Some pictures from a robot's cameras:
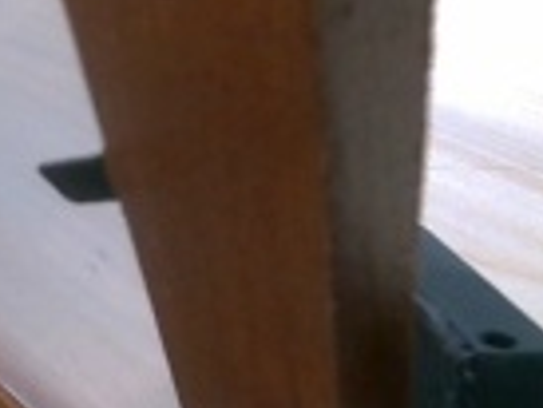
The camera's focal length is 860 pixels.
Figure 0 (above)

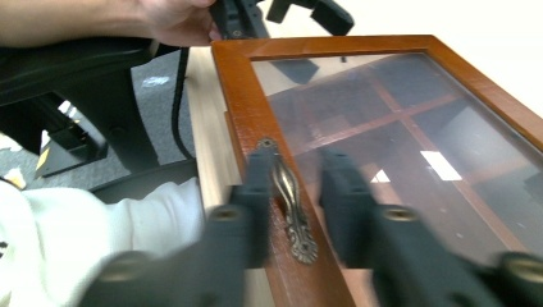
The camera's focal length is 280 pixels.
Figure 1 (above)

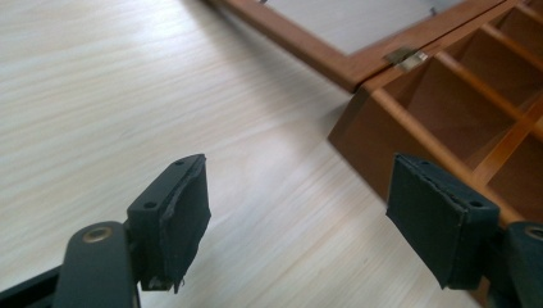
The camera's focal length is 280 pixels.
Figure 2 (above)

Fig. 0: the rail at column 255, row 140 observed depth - 5 cm
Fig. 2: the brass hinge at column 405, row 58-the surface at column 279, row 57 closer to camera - the brass hinge at column 405, row 58
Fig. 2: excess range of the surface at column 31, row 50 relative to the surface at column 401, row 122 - 4 cm
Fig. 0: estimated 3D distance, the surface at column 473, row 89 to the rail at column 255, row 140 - 26 cm
